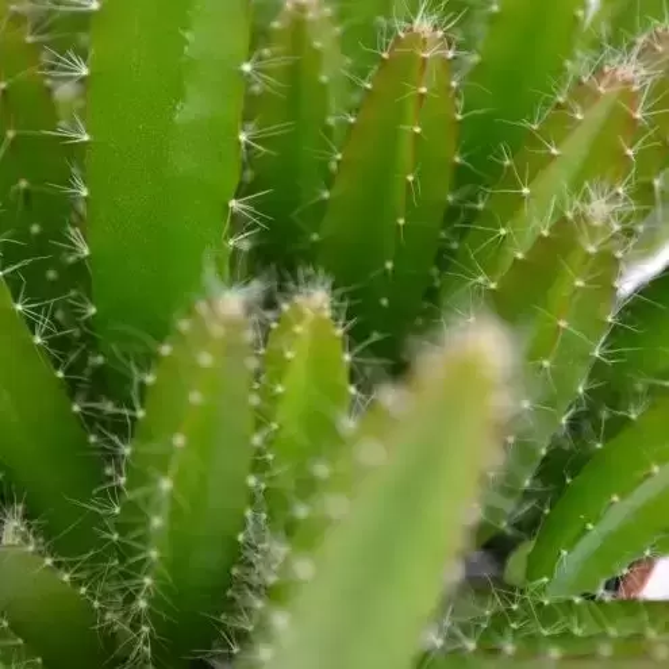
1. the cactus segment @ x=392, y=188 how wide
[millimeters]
18 millimeters
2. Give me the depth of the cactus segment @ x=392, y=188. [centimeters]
24.6 centimeters
